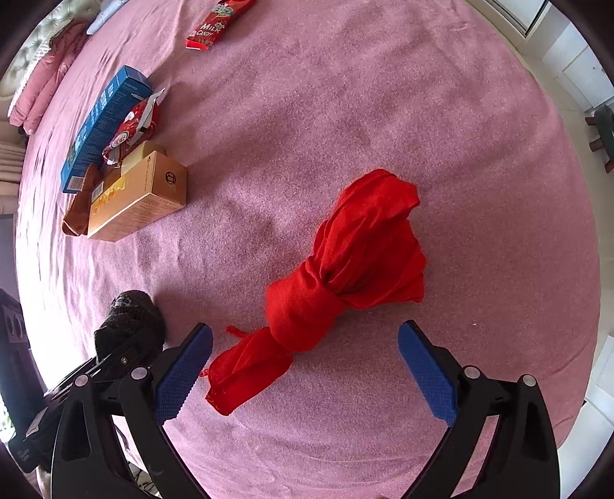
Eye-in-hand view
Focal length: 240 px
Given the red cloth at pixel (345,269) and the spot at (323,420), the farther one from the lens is the spot at (323,420).
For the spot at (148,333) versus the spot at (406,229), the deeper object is the spot at (148,333).
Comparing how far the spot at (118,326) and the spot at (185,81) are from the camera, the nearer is the spot at (118,326).
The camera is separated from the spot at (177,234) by 16.5 centimetres.
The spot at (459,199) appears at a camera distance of 12.0 centimetres.
